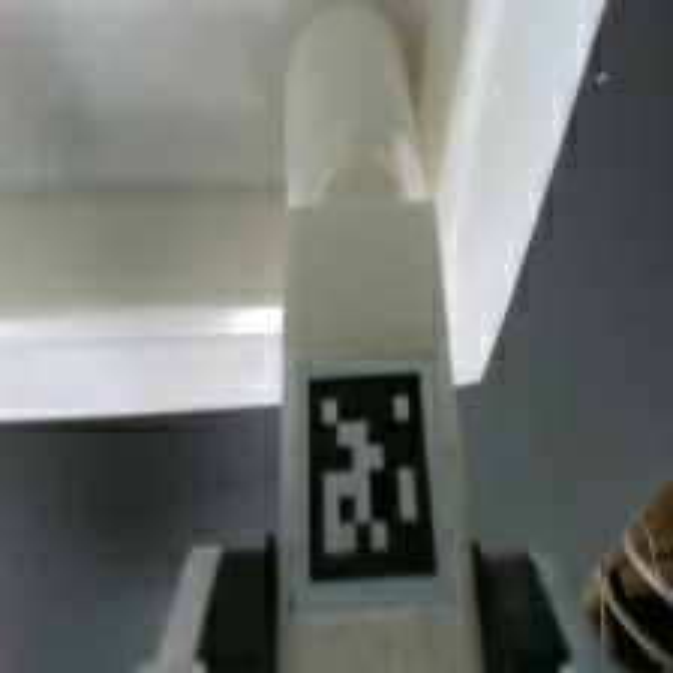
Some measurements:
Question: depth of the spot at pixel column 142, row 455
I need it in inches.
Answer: 8.3

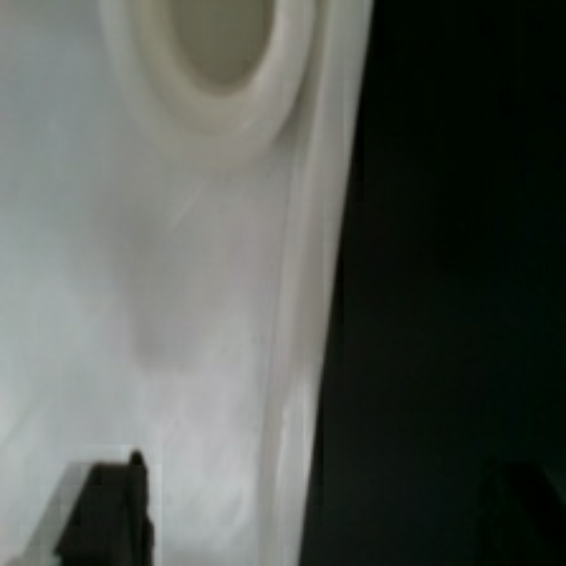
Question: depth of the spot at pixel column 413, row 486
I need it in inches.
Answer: 5.0

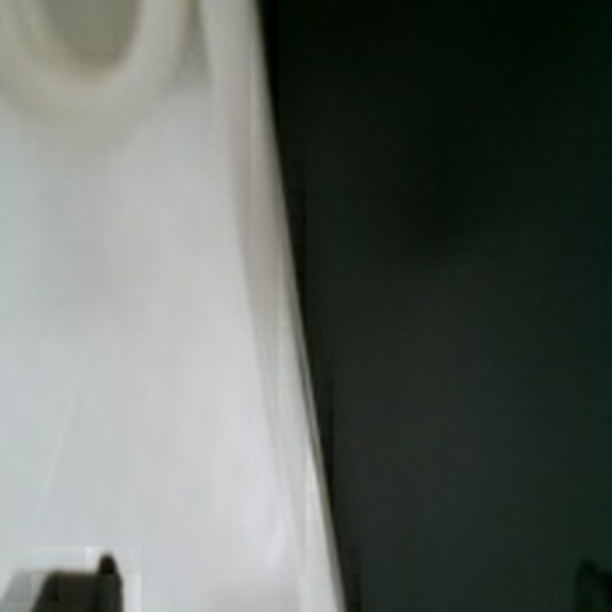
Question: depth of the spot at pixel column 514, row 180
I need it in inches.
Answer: 4.3

